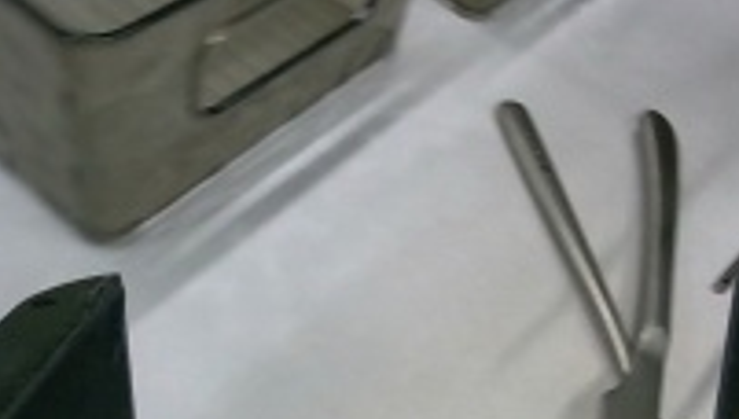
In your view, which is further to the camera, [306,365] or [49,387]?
[306,365]

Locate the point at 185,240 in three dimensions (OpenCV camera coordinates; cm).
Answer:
(-5.6, 1.0, 24.0)

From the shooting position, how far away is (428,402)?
22.2cm

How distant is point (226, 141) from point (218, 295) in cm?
4.9

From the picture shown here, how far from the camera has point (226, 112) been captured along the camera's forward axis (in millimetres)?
236

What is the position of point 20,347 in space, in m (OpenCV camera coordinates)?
(-0.035, 0.014, 0.078)

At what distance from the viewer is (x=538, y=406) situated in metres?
0.229

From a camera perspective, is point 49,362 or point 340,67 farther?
point 340,67

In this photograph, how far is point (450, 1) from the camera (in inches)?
13.62

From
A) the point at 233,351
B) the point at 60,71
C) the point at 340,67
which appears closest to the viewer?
the point at 60,71

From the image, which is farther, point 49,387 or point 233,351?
point 233,351

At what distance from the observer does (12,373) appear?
0.238 ft

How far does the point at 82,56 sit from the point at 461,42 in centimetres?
18.6

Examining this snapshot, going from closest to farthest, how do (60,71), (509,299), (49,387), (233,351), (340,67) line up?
(49,387) → (60,71) → (233,351) → (509,299) → (340,67)

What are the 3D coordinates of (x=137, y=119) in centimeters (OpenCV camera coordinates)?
(-5.9, -2.3, 20.5)

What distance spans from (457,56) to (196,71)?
0.140 metres

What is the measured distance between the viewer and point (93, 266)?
229mm

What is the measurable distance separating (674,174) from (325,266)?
0.467 feet

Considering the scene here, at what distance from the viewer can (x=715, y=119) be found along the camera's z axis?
1.095ft

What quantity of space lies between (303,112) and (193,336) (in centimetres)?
9.9

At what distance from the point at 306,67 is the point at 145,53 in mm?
79

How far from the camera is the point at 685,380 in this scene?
24.5 centimetres

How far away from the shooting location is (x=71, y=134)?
200 millimetres
